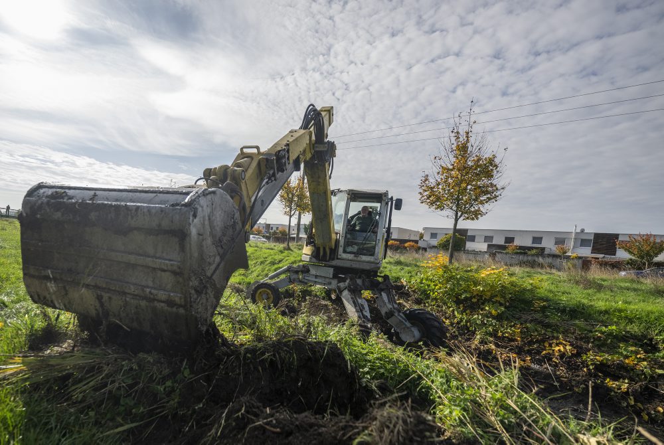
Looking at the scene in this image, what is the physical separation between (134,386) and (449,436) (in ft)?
7.29

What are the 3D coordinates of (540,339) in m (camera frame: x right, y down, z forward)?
(3.87, 2.16, 6.11)

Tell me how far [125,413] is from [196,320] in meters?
0.75

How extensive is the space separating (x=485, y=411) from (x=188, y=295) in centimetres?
229

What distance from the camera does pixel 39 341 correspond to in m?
3.09

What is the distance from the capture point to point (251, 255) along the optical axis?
15.5 metres

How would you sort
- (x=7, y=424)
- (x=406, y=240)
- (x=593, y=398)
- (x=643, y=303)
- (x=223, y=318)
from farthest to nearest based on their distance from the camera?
(x=406, y=240) → (x=643, y=303) → (x=593, y=398) → (x=223, y=318) → (x=7, y=424)

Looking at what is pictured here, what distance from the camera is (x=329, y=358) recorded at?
2.64m

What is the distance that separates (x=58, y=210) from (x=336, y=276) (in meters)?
5.17

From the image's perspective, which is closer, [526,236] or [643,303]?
[643,303]

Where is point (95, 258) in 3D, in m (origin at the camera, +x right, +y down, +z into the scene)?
(-1.87, 0.29, 2.60)

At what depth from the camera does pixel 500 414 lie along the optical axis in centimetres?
230

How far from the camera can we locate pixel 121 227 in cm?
254

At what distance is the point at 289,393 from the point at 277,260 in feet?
36.8

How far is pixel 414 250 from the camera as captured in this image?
22.0 metres

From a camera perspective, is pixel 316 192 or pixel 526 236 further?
pixel 526 236

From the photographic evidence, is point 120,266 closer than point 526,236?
Yes

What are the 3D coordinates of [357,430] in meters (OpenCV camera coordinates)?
(0.14, 1.13, 1.79)

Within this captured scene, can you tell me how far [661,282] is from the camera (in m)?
10.7

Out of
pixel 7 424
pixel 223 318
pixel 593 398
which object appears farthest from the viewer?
pixel 593 398

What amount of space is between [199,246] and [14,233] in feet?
91.1

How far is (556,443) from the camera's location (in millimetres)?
2059

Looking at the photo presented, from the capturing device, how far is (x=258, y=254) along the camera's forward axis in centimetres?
1579
